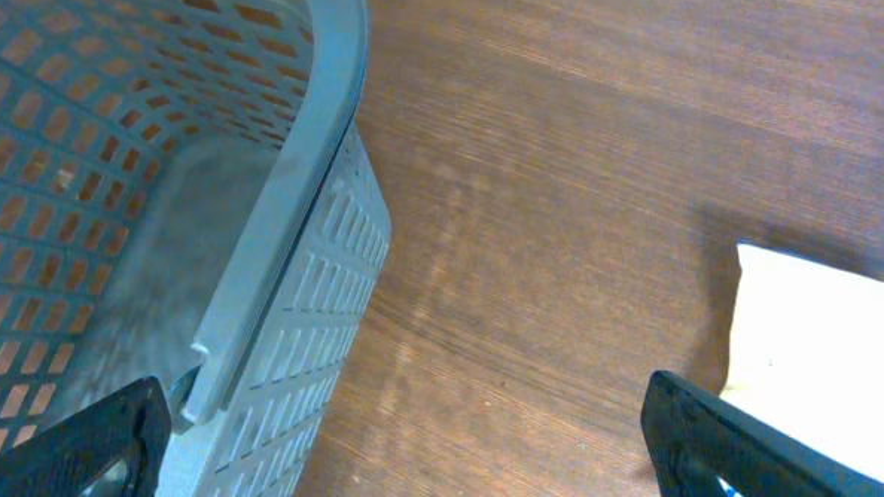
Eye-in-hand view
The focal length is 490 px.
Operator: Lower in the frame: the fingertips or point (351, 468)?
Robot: point (351, 468)
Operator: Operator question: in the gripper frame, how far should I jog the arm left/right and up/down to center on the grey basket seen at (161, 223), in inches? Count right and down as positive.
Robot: (-8.9, 4.6)
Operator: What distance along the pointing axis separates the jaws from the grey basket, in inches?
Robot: 12.9
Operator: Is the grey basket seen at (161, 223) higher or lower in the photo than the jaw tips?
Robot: higher
